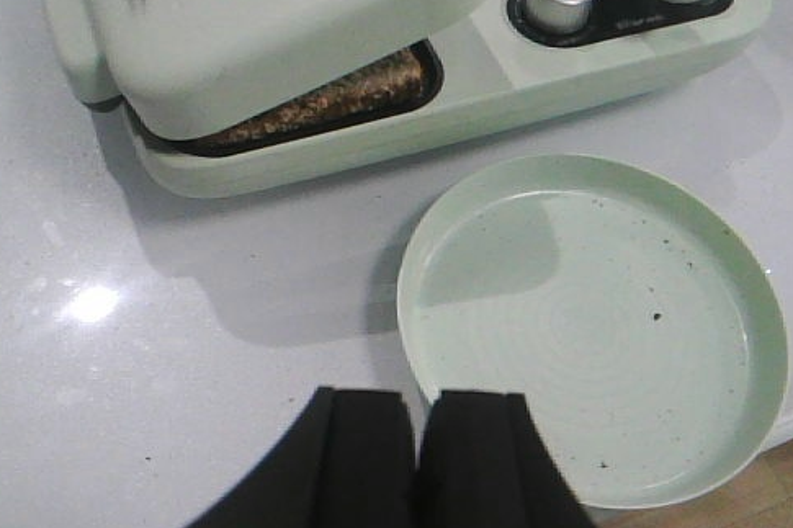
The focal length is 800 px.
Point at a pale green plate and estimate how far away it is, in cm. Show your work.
Pixel: (571, 281)
Endpoints: (429, 211), (766, 434)
Span in pixels = √((766 - 429)² + (434 - 211)²) = 404 px
Physical span ≈ 18.1 cm
Depth = focal length · physical span / span in pixels = 800 · 18.1 / 404 = 35.8 cm
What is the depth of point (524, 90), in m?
0.39
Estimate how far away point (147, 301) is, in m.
0.37
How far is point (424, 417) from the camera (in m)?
0.35
